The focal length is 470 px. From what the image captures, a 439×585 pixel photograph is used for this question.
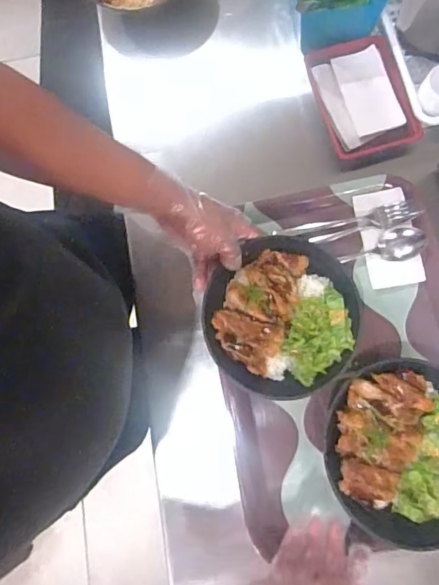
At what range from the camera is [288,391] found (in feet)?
1.836

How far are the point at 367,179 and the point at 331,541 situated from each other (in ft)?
1.387

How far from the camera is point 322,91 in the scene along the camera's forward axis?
633mm

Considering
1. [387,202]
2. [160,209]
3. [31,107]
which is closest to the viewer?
[31,107]

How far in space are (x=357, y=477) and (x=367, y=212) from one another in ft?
1.036

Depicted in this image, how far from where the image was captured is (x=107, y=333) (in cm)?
47.7

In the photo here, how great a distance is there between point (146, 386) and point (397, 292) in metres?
0.355

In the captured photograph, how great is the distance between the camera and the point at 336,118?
2.102ft

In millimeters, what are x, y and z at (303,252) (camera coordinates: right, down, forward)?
(107, -52, 581)

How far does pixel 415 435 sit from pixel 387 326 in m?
0.134

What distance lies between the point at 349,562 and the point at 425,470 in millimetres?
121

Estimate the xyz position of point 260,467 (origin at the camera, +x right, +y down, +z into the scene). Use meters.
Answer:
(0.054, 0.208, 0.628)

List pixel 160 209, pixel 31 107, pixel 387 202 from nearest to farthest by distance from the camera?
pixel 31 107 → pixel 160 209 → pixel 387 202

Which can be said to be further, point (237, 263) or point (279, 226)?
point (279, 226)

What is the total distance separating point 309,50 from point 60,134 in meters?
0.404

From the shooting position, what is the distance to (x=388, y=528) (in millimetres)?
533

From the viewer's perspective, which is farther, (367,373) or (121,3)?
(121,3)

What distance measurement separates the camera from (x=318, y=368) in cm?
55.0

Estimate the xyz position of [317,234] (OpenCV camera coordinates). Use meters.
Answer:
(0.136, -0.081, 0.628)

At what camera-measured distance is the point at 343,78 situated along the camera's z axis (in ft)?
2.057

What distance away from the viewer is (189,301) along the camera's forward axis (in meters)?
0.660

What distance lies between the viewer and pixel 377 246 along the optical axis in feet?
1.987

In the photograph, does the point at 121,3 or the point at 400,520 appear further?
the point at 121,3
